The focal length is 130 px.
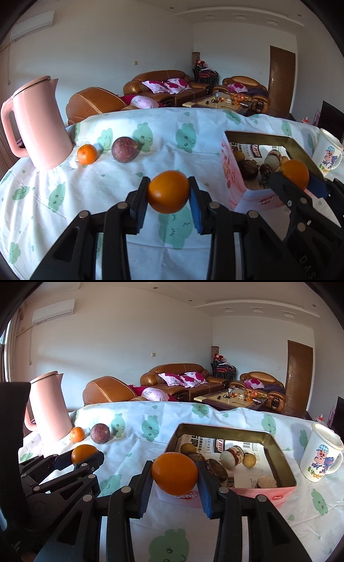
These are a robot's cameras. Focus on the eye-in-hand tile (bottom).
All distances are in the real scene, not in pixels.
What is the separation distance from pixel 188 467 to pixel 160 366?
2853 mm

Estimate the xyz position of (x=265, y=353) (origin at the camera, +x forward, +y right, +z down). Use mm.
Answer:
(2745, 2741, -2290)

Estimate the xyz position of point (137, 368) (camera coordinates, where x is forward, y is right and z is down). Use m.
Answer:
(2.408, -0.735, -1.246)

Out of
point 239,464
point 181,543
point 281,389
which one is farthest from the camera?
point 281,389

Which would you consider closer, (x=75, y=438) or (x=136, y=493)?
(x=136, y=493)

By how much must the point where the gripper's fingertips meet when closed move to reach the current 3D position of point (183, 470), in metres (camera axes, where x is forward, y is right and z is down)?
(-0.031, 0.007, -0.006)

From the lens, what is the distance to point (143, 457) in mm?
246

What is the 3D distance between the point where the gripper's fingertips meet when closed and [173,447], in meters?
0.105

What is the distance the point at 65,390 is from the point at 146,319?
215.1 centimetres

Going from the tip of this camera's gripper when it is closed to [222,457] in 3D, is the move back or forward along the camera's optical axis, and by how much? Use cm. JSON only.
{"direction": "forward", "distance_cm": 8.3}

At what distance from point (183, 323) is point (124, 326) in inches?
67.60

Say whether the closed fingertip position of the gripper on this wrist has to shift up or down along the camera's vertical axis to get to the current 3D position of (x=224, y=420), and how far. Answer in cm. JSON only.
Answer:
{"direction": "up", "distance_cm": 5.7}

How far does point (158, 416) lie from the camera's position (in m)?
0.308

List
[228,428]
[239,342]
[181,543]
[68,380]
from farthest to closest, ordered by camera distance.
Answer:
1. [239,342]
2. [68,380]
3. [228,428]
4. [181,543]

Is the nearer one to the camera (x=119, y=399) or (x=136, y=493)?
(x=136, y=493)

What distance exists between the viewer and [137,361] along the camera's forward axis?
2.342m

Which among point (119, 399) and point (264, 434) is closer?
point (264, 434)

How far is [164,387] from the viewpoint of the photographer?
2141 millimetres

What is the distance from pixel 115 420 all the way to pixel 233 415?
0.959 ft

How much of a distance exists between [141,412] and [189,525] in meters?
0.263

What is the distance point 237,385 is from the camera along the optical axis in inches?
118.78

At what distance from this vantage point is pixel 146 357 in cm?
245.1

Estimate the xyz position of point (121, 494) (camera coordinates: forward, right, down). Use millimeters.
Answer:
(68, -31, 38)

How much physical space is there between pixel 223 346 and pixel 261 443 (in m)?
4.623

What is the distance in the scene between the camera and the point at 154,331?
2.283 meters

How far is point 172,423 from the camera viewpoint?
296 millimetres

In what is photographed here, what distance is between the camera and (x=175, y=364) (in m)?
2.803
